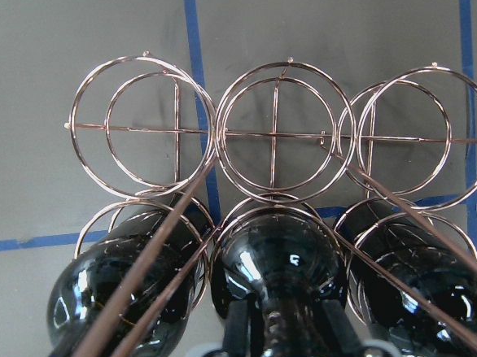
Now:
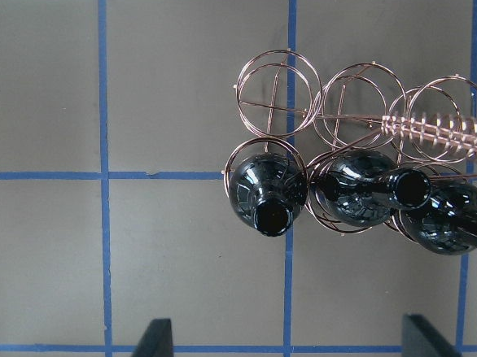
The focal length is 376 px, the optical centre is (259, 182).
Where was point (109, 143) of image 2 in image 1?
out of view
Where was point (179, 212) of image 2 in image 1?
hidden
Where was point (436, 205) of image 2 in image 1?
[413, 307]
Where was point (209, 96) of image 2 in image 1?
[86, 124]
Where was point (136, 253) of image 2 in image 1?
[22, 346]
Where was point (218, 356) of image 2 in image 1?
out of view
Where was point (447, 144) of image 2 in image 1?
moved
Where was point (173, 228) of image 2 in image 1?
hidden
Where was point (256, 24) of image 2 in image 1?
[138, 12]
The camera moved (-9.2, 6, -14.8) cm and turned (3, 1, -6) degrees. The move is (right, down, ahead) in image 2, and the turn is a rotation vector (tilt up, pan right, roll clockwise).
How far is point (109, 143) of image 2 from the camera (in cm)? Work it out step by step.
In image 1: out of view, so can't triangulate
Estimated depth ≈ 49.0 cm
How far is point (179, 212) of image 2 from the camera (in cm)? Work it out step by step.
In image 1: hidden, so can't triangulate
Estimated depth ≈ 49.8 cm
